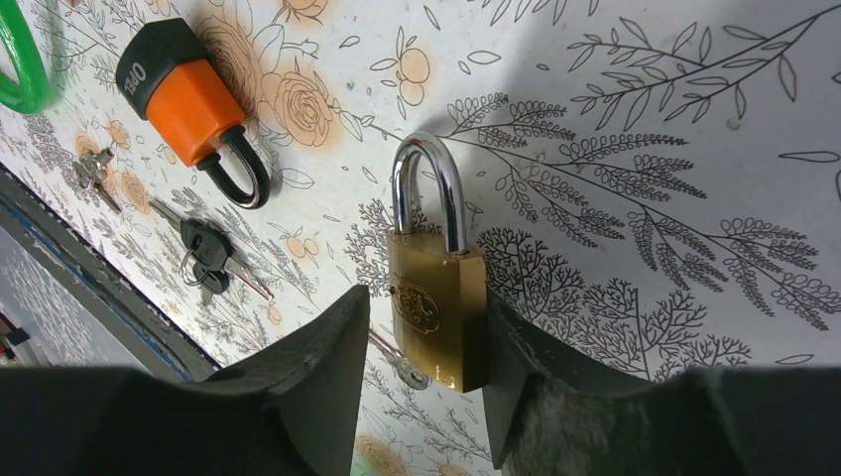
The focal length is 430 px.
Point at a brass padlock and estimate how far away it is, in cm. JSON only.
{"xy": [439, 295], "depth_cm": 12.5}
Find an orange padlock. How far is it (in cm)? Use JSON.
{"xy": [171, 84], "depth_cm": 15.5}
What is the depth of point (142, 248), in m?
0.30
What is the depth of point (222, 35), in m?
0.16
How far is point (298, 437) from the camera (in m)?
0.07
